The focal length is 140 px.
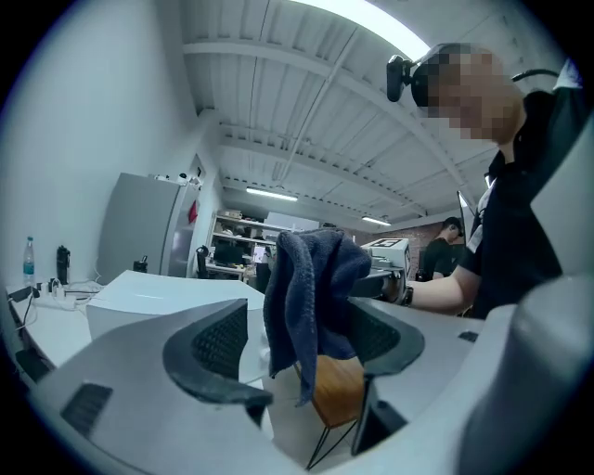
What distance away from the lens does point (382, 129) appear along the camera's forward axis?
4.858 feet

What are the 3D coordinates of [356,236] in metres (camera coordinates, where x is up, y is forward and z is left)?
(-0.124, 4.632, -2.020)

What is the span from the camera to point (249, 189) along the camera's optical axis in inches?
115.97

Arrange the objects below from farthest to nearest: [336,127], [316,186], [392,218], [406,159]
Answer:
[392,218] > [316,186] > [406,159] > [336,127]

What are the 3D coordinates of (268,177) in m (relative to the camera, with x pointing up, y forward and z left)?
(1.328, 3.221, 0.715)

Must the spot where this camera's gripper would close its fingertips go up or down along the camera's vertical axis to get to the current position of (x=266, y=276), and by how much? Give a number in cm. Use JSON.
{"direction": "down", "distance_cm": 47.6}

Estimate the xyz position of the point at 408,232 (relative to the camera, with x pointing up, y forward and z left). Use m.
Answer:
(0.003, 3.920, -3.632)

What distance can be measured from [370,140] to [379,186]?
1370 millimetres

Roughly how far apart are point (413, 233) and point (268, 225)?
446.1 centimetres

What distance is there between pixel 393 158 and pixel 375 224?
10.820 ft

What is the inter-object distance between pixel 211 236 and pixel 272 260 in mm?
2248

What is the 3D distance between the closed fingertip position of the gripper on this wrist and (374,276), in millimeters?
103

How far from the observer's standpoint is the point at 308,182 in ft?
10.601

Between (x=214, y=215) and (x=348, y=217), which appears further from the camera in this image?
(x=348, y=217)

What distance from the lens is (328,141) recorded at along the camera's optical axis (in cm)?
193.7

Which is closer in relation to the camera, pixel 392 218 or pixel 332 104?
pixel 332 104

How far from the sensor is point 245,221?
10.788 feet

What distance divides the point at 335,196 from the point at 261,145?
234.1 centimetres

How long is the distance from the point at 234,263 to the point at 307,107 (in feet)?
10.237

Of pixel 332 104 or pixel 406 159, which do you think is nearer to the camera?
pixel 332 104

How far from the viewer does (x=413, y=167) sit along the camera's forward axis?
2004 millimetres

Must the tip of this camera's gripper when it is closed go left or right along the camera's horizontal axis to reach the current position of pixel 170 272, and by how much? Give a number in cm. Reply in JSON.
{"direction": "left", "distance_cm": 80.4}

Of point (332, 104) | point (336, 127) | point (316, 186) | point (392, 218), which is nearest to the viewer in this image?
point (332, 104)

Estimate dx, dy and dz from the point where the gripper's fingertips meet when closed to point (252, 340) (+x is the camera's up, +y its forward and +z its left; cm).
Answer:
(-22.9, 19.6, 12.7)

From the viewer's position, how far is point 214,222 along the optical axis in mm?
3056

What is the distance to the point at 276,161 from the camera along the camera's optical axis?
2.585 m

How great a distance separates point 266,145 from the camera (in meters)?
2.148
